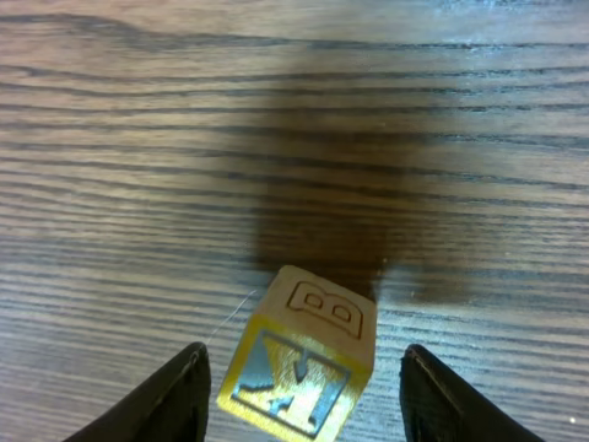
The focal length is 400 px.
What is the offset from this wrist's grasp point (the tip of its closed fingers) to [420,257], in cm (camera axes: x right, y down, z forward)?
(3.2, -2.5, 1.3)

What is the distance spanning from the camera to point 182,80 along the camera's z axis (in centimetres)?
10.9

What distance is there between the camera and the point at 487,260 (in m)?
0.104

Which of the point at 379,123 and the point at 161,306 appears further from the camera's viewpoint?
the point at 161,306

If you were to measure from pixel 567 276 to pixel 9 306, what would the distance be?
18.1cm

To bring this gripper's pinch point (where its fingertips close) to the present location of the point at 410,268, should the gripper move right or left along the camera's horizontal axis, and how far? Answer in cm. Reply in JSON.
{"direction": "right", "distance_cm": 3.0}

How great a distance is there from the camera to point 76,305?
0.139m

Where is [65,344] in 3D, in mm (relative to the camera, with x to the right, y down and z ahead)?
(-83, 45, 145)

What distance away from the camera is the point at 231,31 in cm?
10.3

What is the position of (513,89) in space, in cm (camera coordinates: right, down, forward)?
(5.2, -3.1, 9.2)

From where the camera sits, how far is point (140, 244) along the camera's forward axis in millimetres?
126

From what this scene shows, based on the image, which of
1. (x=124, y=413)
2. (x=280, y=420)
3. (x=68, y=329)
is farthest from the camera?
(x=68, y=329)

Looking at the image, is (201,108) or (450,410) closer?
(450,410)

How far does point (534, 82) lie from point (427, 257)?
4.9 cm

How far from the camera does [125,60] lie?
11.2cm

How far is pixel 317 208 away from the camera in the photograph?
110mm

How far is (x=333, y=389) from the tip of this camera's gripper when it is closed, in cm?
1.0

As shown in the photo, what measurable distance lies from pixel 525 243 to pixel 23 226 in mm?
154

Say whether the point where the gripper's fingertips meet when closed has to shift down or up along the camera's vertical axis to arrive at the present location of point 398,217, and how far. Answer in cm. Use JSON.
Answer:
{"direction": "up", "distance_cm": 3.5}

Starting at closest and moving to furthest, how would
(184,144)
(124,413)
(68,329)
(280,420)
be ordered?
(124,413)
(280,420)
(184,144)
(68,329)

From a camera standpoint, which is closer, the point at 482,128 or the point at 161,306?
the point at 482,128

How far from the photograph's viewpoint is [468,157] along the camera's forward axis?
9.8 cm

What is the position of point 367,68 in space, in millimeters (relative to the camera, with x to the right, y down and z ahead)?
(18, -38, 98)

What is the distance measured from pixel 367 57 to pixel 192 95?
0.158 ft

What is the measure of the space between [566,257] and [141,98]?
12.2 cm

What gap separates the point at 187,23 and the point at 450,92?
0.231 feet

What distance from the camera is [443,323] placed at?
4.37 inches
